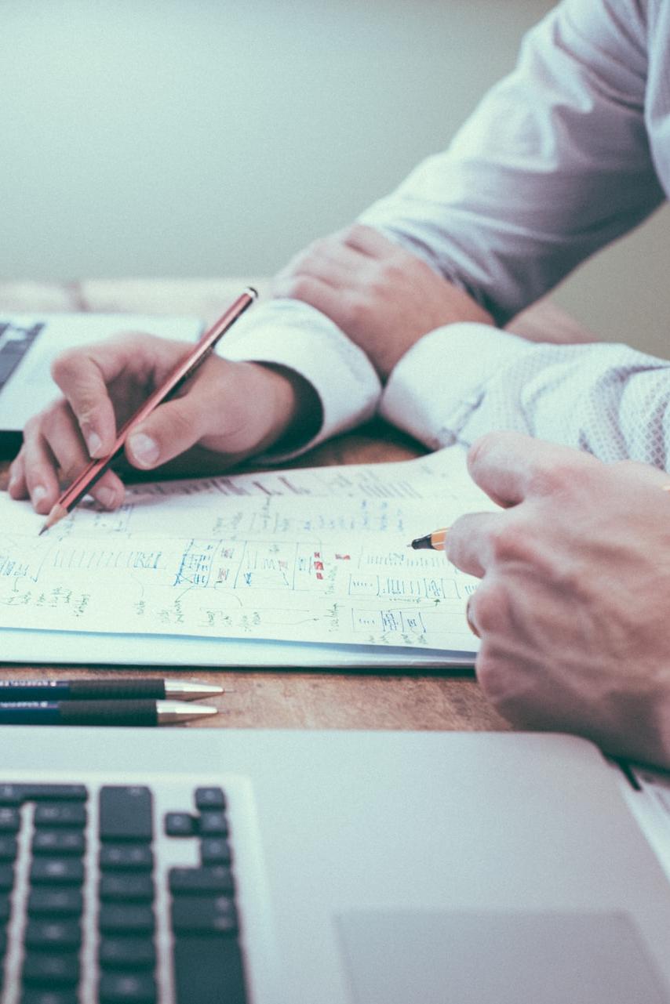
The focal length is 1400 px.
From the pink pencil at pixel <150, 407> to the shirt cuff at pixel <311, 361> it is 5 in.
